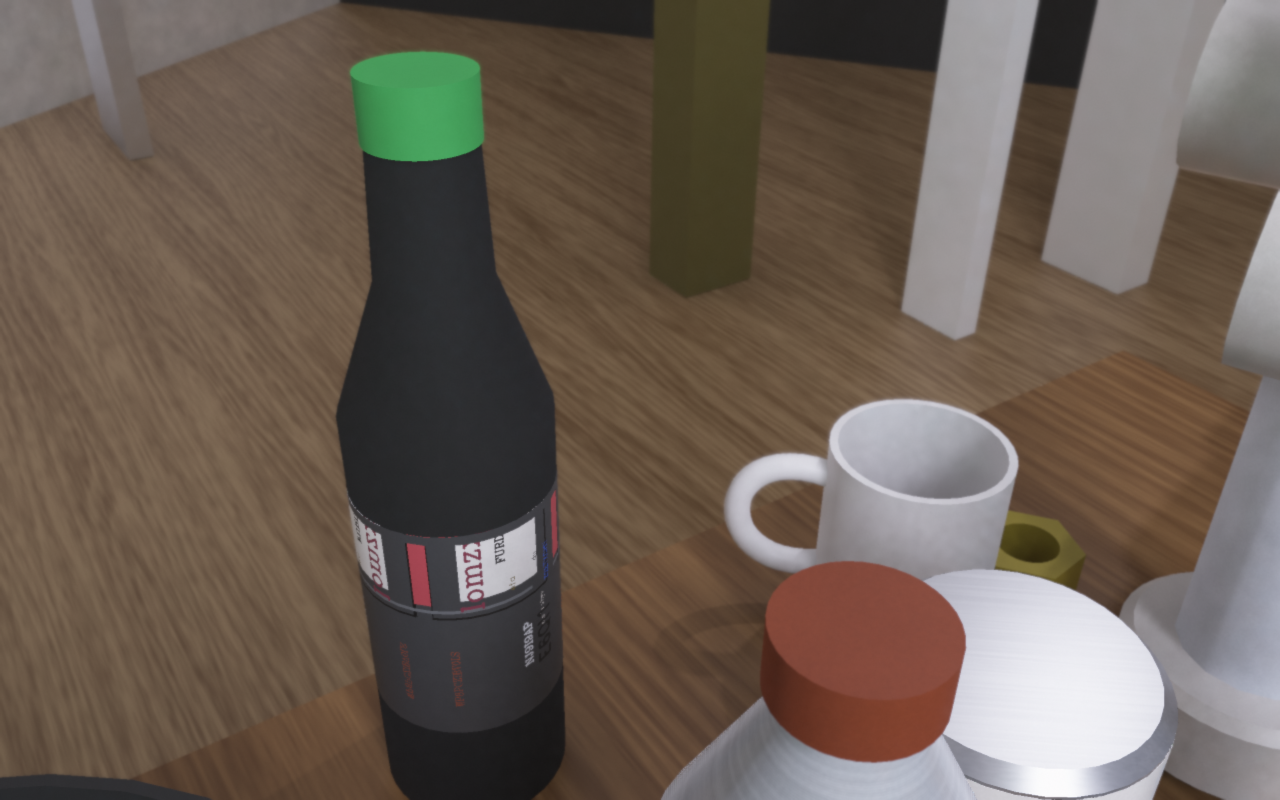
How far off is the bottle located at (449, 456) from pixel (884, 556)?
178 mm

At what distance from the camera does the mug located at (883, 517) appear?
392 mm

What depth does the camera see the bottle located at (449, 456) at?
291 mm

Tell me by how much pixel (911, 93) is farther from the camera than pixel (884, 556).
2645 mm

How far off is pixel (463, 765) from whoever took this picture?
351 mm

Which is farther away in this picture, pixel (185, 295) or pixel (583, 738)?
pixel (185, 295)

